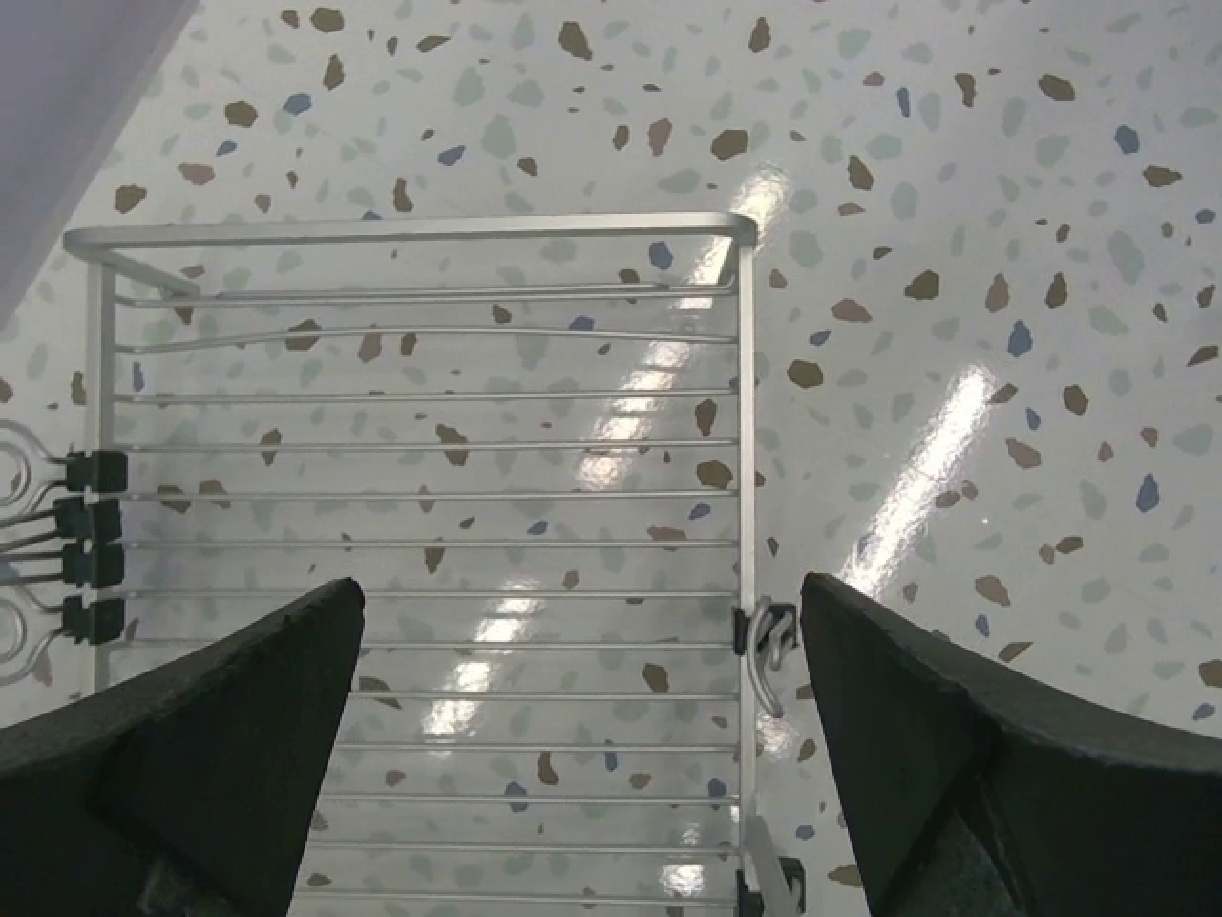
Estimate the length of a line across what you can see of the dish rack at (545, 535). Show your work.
Physical size ≈ 33.5 cm
Opposite edges: (11, 568), (754, 564)
Apparent size = √((754 - 11)² + (568 - 564)²) = 743 px
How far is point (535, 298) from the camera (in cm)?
39.3
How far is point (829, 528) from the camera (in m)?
0.387
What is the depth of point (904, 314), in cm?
39.0
